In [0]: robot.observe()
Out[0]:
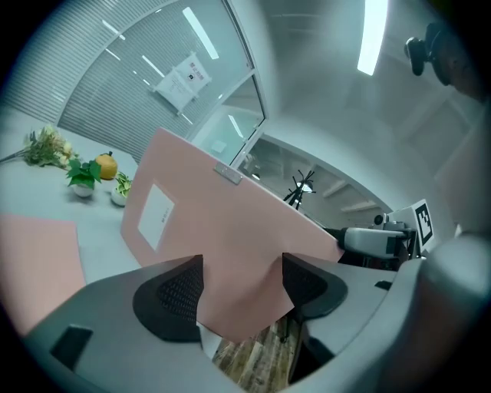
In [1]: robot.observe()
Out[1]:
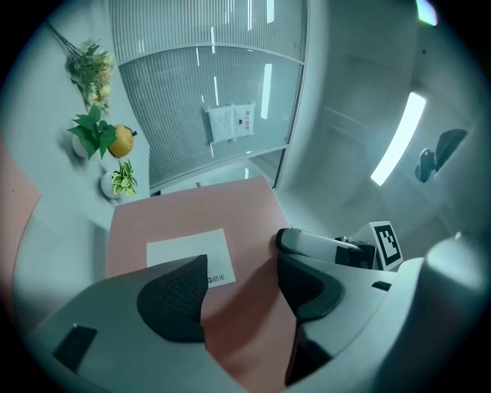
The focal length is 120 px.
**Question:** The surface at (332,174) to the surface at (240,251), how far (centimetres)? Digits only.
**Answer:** 267.1

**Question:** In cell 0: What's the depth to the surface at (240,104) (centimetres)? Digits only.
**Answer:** 173.2

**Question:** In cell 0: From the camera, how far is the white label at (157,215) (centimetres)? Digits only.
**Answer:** 11.0

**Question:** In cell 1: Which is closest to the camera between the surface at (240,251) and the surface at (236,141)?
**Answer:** surface at (240,251)

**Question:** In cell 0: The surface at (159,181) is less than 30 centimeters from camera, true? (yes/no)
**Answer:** yes

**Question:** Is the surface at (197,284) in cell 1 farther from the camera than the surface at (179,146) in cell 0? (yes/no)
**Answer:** no

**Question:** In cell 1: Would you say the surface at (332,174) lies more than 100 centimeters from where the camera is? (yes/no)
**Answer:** yes

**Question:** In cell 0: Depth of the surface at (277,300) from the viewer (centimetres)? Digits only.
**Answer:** 8.8

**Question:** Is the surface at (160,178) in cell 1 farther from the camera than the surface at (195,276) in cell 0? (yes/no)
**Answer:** yes

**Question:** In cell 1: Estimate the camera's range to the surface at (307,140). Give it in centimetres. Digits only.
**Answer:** 172.3

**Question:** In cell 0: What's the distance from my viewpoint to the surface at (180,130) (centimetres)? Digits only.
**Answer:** 98.1

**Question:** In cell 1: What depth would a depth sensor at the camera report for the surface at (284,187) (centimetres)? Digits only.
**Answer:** 243.4

